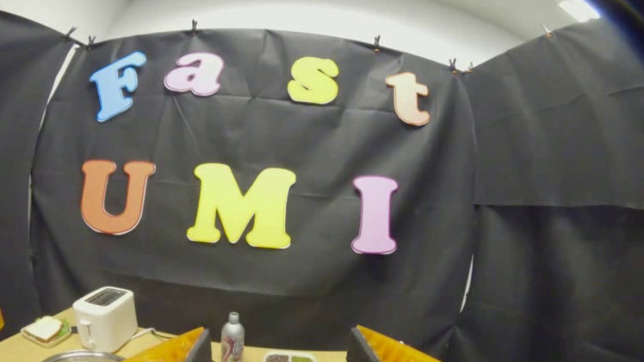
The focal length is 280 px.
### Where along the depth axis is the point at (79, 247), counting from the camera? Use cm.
Approximately 72 centimetres.

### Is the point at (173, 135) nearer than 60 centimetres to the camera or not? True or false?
False.

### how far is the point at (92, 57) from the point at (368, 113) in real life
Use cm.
Around 135 centimetres, point to point.

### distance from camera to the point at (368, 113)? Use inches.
Its depth is about 43 inches.

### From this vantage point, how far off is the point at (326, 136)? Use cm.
About 104 centimetres from the camera.

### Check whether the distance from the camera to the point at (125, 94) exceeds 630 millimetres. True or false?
True.

